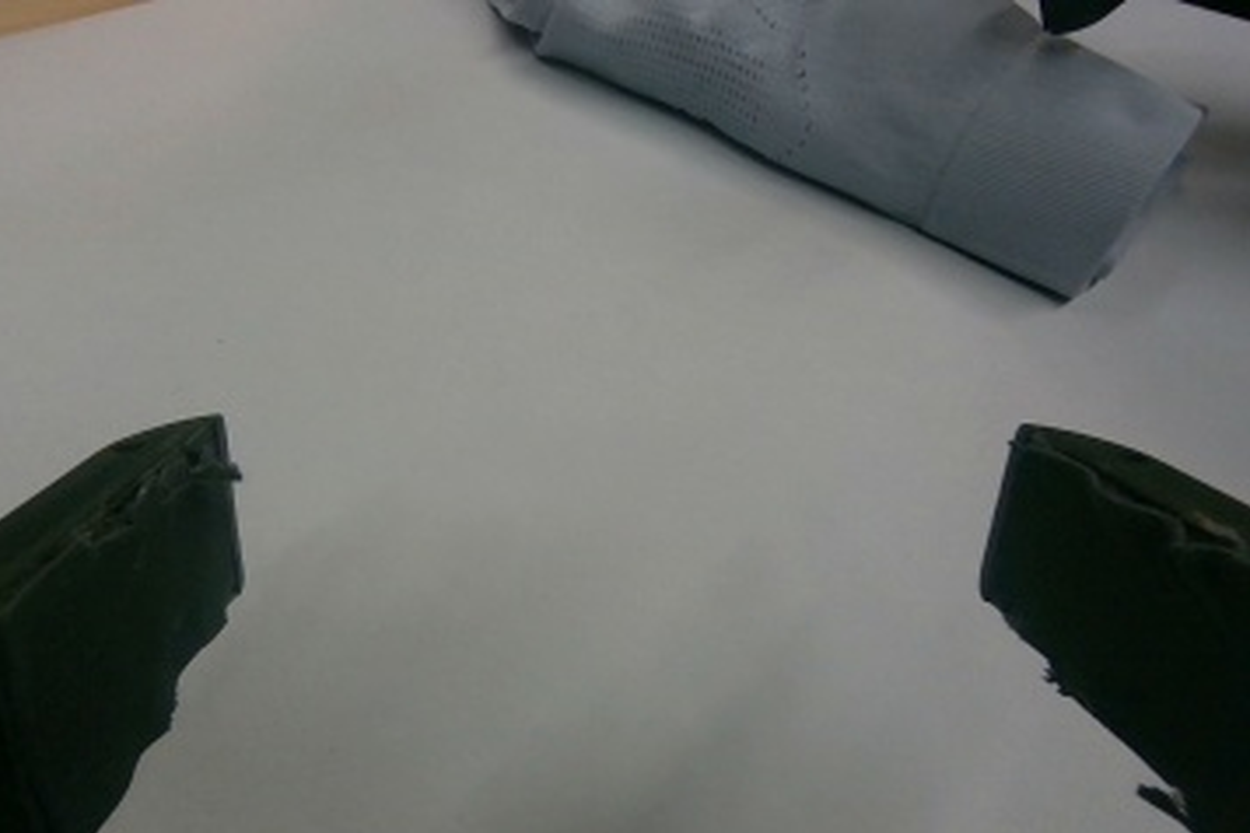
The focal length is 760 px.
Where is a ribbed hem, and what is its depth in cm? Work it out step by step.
Position in the image: (1076, 131)
Edges: (1004, 267), (1116, 65)
Size in the image = sqrt((1116 - 1004)^2 + (267 - 65)^2) = 231 px
True size: about 6.9 cm
Depth = focal length * true size / size in the image = 760 * 6.9 / 231 = 22.7 cm
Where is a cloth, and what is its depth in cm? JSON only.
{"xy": [1006, 141], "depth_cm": 24.5}
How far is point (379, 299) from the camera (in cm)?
22.7
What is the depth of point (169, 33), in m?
0.335
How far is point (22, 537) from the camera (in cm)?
6.3
